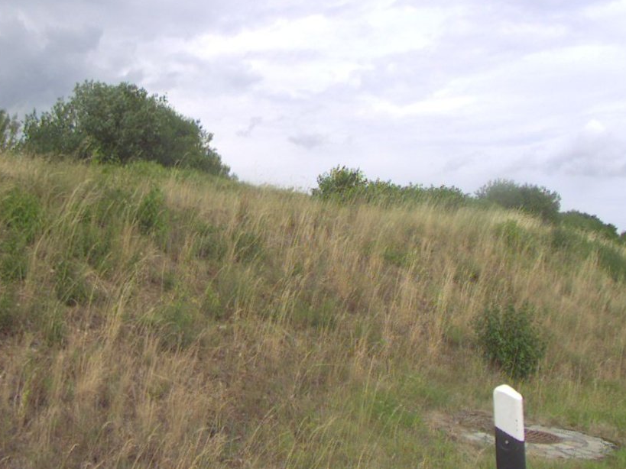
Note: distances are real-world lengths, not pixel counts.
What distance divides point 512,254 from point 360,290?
9.41 meters

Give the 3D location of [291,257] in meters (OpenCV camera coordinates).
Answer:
(-0.34, 0.34, 11.66)

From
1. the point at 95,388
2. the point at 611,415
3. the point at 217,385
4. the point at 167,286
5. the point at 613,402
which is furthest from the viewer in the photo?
the point at 613,402

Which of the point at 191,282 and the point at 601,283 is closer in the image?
the point at 191,282

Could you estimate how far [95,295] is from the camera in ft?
25.2

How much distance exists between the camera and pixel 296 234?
12969 mm

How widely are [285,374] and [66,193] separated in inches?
140

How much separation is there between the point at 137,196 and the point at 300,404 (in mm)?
3800

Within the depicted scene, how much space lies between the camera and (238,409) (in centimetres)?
734

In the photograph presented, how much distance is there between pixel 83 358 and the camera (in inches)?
260

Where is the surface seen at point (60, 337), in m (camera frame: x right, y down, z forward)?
(-2.37, 0.93, 6.88)

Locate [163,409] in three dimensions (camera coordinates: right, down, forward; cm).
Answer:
(-133, 150, 659)

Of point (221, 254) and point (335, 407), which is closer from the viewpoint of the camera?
point (335, 407)

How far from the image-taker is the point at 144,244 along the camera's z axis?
908 centimetres

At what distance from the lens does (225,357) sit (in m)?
8.25

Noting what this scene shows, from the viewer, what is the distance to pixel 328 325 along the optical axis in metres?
10.3

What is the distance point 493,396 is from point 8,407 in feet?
21.6

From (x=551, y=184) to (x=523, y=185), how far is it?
11.4 feet

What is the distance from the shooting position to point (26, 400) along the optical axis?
19.4 feet

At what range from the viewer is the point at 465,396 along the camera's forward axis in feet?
32.2

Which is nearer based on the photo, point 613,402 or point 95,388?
point 95,388

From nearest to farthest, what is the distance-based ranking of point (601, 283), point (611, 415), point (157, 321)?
point (157, 321) < point (611, 415) < point (601, 283)

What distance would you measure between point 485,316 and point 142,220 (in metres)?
5.83
